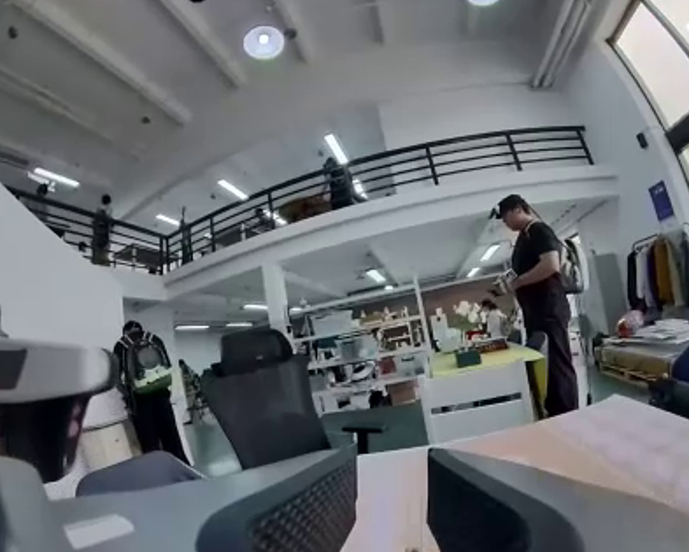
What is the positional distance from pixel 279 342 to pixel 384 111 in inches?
180.98

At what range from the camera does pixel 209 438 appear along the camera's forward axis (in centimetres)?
363.3

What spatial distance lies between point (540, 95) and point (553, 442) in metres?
5.617

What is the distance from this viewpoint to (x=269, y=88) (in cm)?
477.4

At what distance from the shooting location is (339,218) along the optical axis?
3.681 meters

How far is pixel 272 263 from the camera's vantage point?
398.1 cm

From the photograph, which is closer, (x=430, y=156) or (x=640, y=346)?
(x=640, y=346)

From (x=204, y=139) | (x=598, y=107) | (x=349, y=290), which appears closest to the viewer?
(x=598, y=107)

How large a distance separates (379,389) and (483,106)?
4962 mm

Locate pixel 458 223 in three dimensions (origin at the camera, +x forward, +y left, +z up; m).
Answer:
(3.783, -1.690, 0.842)

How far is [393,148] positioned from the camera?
4.143 metres

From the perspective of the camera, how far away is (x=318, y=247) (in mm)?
3793

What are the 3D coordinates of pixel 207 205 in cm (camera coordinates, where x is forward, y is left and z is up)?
(758.4, 397.9, 208.8)

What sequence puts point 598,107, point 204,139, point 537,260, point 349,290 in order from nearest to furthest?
1. point 537,260
2. point 598,107
3. point 204,139
4. point 349,290

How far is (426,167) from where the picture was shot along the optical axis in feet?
12.214

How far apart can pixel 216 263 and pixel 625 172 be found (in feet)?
20.651

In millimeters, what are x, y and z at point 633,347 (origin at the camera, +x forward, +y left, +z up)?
(1598, -2826, -597)

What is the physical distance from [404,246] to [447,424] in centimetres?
408.7

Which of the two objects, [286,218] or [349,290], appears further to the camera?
[349,290]

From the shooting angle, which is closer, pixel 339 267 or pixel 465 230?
pixel 465 230

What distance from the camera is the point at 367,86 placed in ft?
14.194

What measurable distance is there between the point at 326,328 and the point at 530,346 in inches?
109.37

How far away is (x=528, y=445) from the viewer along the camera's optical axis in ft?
1.223
